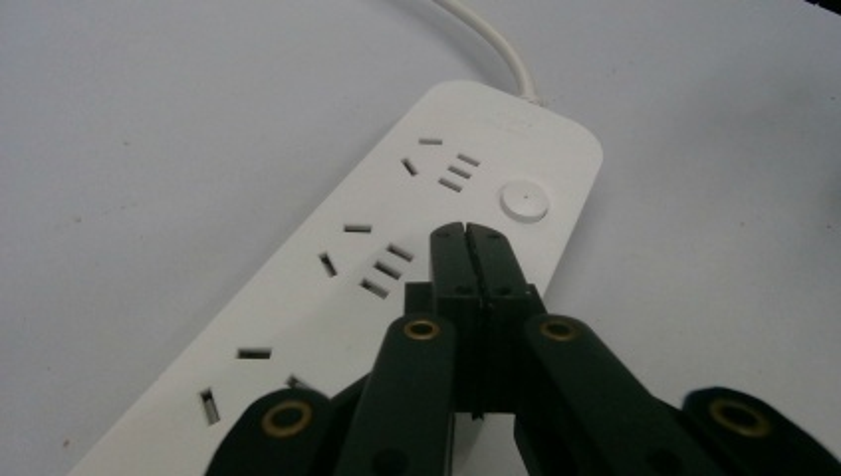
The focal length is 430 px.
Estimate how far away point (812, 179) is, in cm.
18.8
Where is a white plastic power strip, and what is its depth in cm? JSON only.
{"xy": [482, 161], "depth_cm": 13.7}
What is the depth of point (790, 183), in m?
0.19
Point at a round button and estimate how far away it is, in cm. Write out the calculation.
Position in the image: (524, 199)
Opposite edges: (500, 202), (548, 202)
Size in pixels = 548 - 500 = 48 px
Actual size ≈ 1.5 cm
Depth = focal length * actual size / size in pixels = 430 * 1.5 / 48 = 13.4 cm
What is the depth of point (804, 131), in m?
0.21
